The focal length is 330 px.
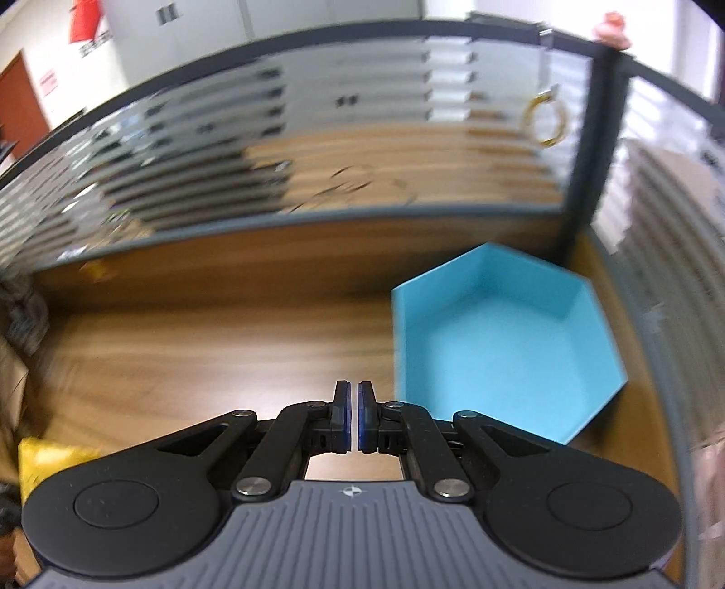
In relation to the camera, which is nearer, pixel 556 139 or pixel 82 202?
pixel 556 139

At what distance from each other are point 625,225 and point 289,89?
1.190 feet

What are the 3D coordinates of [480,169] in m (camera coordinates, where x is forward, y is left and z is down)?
(0.324, -0.136, -0.148)

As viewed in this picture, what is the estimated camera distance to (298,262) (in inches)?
17.22

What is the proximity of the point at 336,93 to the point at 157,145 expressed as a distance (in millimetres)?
217

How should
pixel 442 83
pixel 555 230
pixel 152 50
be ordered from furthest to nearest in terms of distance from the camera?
pixel 152 50, pixel 555 230, pixel 442 83

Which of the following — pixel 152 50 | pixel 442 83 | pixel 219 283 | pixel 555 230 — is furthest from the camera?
pixel 152 50

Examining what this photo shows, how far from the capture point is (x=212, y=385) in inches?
16.30

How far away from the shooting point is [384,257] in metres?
0.42

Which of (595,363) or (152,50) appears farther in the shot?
(152,50)

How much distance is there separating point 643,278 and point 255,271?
46.7cm

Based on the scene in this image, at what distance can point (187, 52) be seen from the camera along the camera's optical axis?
1.44 meters

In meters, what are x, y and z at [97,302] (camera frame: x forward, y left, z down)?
(0.543, 0.520, -0.009)

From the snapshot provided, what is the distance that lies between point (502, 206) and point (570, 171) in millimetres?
96

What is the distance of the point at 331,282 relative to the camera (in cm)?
46.5

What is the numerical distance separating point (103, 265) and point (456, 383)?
57.2 cm

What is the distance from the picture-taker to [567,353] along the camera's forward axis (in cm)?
34.5

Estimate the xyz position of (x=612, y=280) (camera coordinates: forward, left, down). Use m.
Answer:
(0.281, -0.275, -0.029)

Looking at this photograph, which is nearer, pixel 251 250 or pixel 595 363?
pixel 595 363

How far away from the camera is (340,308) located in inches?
18.13

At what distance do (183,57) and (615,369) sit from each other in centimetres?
238.7

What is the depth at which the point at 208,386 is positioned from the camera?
0.41 m

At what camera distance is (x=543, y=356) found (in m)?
0.35
